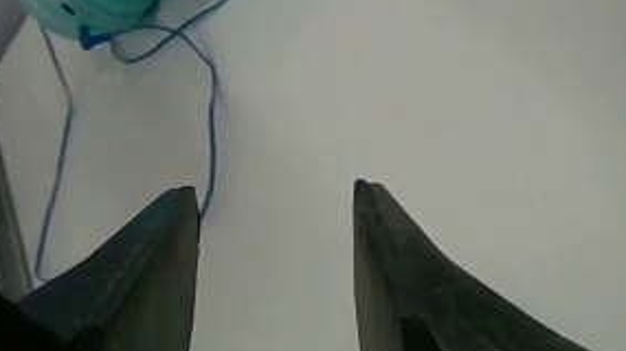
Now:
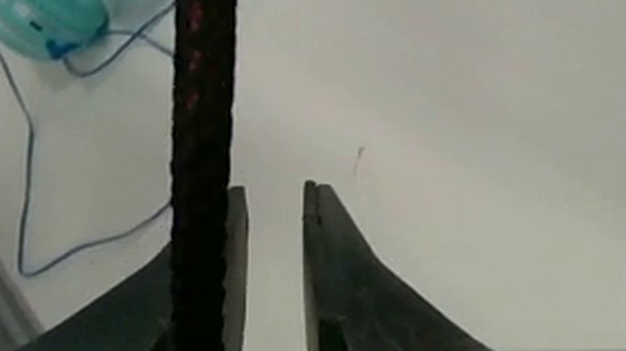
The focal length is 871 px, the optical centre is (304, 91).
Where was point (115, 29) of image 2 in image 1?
[158, 21]
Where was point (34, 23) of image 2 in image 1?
[65, 5]
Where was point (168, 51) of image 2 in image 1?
[206, 58]
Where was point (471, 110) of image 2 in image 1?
[523, 269]
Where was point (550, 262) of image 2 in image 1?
out of view
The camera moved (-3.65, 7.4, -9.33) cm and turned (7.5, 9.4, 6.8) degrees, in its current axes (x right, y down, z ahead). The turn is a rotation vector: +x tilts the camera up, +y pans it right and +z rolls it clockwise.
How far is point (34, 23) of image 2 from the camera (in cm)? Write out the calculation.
Same point in image 1: (65, 5)
Lens distortion: small
With the camera's turn undone = (65, 5) rotated by (-7.5, -9.4, -6.8) degrees = (-99, 157)
Shift in y = 157 - 23 = 134 px
Pixels from centre = 157 - 91 = 66 px
Depth = (focal length * move down - pixels from centre * move ahead) / shift = (871 * 7.4 - 66 * (-9.33)) / 134 = (6445.4 - (-615.78)) / 134 = 7061.18 / 134 = 52.7 cm
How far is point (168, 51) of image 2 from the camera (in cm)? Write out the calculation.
Same point in image 1: (206, 58)
Lens distortion: small
With the camera's turn undone = (206, 58) rotated by (-7.5, -9.4, -6.8) degrees = (60, 194)
Shift in y = 194 - 51 = 143 px
Pixels from centre = 194 - 91 = 103 px
Depth = (focal length * move down - pixels from centre * move ahead) / shift = (871 * 7.4 - 103 * (-9.33)) / 143 = (6445.4 - (-960.99)) / 143 = 7406.39 / 143 = 51.8 cm
